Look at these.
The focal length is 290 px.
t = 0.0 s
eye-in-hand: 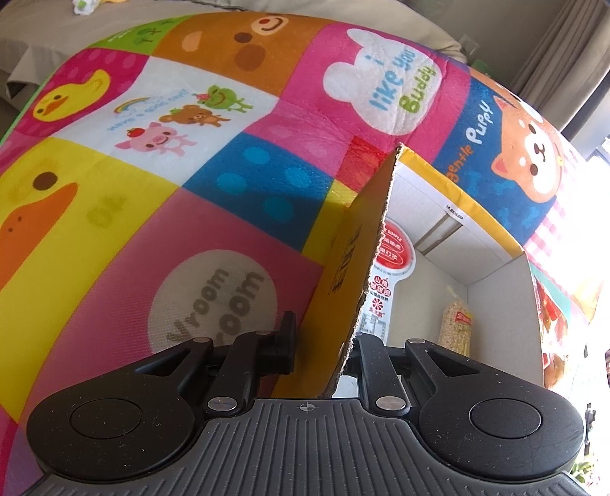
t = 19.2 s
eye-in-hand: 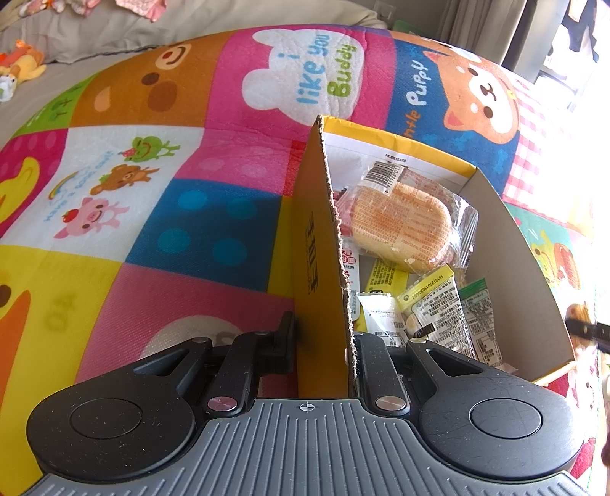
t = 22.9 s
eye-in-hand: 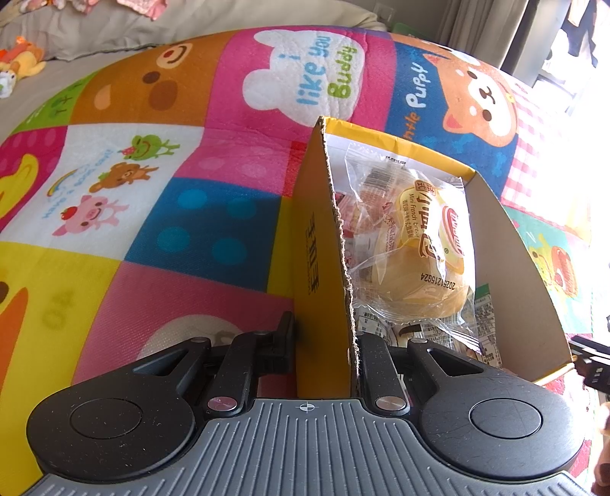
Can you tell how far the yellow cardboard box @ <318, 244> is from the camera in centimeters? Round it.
Roughly 13 cm.

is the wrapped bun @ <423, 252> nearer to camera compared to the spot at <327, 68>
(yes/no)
Yes.

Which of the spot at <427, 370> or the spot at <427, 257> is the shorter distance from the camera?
The spot at <427, 370>.

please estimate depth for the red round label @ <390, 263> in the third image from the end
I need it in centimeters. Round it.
Roughly 20 cm.

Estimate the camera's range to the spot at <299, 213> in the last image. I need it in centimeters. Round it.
Roughly 19 cm.

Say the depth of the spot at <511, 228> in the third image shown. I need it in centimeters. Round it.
Roughly 17 cm.

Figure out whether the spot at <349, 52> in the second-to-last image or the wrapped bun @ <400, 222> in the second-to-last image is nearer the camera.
The wrapped bun @ <400, 222> in the second-to-last image.

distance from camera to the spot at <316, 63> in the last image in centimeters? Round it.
Roughly 26 cm.

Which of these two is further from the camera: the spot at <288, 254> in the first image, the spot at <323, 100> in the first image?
The spot at <323, 100> in the first image.

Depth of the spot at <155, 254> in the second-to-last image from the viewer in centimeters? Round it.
Roughly 17 cm.

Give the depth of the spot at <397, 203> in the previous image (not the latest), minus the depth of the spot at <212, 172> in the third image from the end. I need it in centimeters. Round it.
-3 cm.

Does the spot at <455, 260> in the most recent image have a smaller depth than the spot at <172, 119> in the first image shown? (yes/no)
Yes.

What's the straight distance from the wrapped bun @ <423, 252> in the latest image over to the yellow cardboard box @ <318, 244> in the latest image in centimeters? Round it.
Roughly 5 cm.

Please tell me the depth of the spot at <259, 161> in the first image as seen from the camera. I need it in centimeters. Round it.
Roughly 23 cm.

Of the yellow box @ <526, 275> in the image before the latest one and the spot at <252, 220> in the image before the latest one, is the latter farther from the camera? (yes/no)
Yes.

